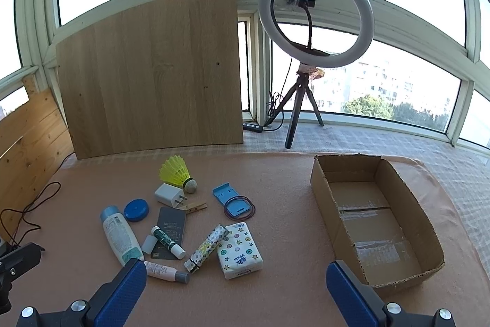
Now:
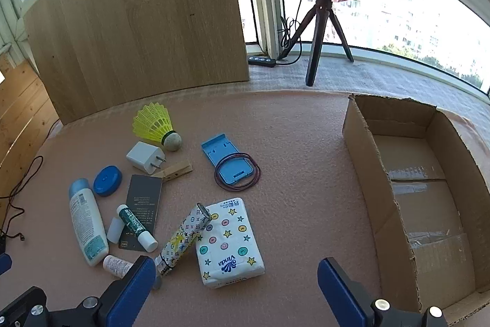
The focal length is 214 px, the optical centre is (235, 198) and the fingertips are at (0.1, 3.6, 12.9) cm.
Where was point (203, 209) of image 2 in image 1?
[223, 227]
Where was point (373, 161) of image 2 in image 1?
[328, 200]
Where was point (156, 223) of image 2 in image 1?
[182, 240]
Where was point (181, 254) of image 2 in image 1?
[207, 256]
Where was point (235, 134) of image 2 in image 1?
[236, 184]
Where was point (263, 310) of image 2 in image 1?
[263, 293]
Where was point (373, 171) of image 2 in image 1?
[329, 206]
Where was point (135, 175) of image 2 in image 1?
[163, 207]
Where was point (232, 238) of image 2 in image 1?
[241, 245]
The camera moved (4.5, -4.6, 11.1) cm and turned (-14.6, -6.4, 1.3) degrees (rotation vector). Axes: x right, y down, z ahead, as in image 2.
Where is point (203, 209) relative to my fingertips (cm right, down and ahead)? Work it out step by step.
Same point in image 1: (223, 227)
Lens distortion: small
Without the rotation = (223, 227) rotated by (14.6, 6.4, -1.3) degrees = (247, 172)
Parallax in x = 247 - 203 = 44 px
Pixels from centre = 247 - 235 = 12 px
Depth = (focal length * move right - pixels from centre * move ahead) / parallax = (214 * 4.5 - 12 * 11.1) / 44 = (963 - 133.2) / 44 = 829.8 / 44 = 18.9 cm
Right of the camera = (x - centre x) * depth / focal length = (203 - 235) * 18.9 / 214 = -2.8 cm
Down from the camera = (y - centre y) * depth / focal length = (209 - 198) * 18.9 / 214 = 1.0 cm
Offset = (right, down, depth) - fingertips = (-2.8, 1.0, 18.9) - (0.1, 3.6, 12.9) = (-2.9, -2.6, 6.0) cm
Would the fingertips close on that exact spot? no
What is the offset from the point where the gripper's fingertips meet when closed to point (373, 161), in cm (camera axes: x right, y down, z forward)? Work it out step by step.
Same point in image 1: (328, 200)
Lens distortion: too large to triangulate
Depth ≈ 17.1 cm
Right of the camera ≈ 13.1 cm
Down from the camera ≈ -3.5 cm
Offset = (right, down, depth) - fingertips = (13.1, -3.5, 17.1) - (0.1, 3.6, 12.9) = (13.0, -7.1, 4.2) cm
Would the fingertips close on that exact spot? no
